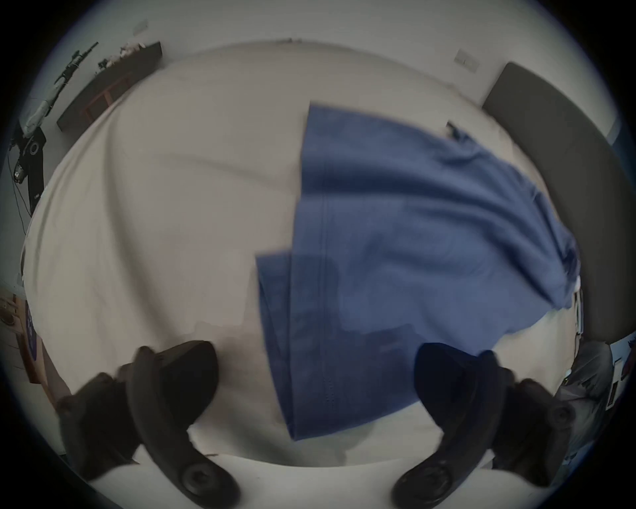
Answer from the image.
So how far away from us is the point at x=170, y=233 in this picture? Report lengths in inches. 4.4
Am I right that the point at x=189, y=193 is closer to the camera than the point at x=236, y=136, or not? yes
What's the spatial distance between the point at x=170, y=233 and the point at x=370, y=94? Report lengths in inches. 13.4
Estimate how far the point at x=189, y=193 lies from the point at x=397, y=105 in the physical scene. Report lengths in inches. 12.6
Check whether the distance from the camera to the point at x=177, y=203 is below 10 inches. yes
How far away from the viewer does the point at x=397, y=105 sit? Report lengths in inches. 8.9
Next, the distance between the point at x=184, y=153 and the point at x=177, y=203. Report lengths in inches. 2.4
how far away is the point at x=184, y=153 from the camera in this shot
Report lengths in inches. 5.2
